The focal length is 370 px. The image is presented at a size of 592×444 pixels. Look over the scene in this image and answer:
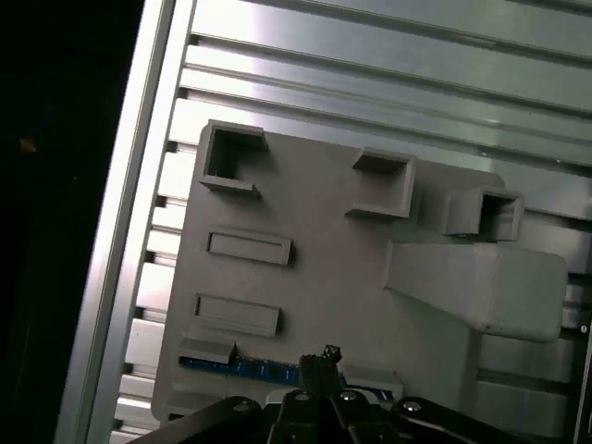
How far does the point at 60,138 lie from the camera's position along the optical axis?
106.5cm

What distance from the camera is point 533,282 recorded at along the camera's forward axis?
0.115 meters

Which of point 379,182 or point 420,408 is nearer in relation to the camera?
point 420,408

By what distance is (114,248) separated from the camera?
10.13 inches

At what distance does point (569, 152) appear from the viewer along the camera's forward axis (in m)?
0.266

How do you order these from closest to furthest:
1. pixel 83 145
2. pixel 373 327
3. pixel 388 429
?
pixel 388 429, pixel 373 327, pixel 83 145

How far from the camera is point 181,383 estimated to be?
0.248 m

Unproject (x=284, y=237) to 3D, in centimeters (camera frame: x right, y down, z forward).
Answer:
(-0.7, 0.7, 25.2)

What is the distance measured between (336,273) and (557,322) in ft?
0.486

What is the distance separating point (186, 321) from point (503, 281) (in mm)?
200

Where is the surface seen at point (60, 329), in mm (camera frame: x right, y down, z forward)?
(-668, 293, 1035)

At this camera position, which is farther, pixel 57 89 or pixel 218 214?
pixel 57 89

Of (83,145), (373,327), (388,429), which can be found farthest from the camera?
(83,145)

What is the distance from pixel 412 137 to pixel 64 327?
1128 mm

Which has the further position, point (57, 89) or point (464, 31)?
point (57, 89)

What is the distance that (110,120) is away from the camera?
1066mm

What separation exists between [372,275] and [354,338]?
4.5 centimetres

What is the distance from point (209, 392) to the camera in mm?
248

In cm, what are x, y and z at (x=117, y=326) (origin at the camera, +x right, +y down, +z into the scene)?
(-12.4, 7.0, 25.6)

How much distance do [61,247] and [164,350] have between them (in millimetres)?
989

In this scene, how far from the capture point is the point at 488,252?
118 mm

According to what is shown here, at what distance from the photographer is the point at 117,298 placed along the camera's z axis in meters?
0.256

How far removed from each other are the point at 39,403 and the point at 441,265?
4.149ft
